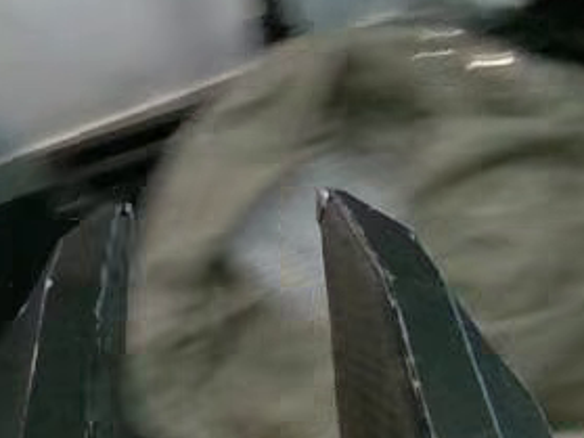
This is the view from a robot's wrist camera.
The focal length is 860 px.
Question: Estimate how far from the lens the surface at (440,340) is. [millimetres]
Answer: It's roughly 84 mm from the lens.

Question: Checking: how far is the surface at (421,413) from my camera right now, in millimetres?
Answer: The surface at (421,413) sits about 77 mm away.

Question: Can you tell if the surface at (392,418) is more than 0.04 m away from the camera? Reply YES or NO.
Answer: YES

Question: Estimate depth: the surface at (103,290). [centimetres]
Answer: It's about 8.8 cm away.

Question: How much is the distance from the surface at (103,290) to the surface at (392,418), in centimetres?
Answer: 3.1 cm or so.

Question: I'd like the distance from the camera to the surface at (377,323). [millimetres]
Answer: Roughly 90 mm.

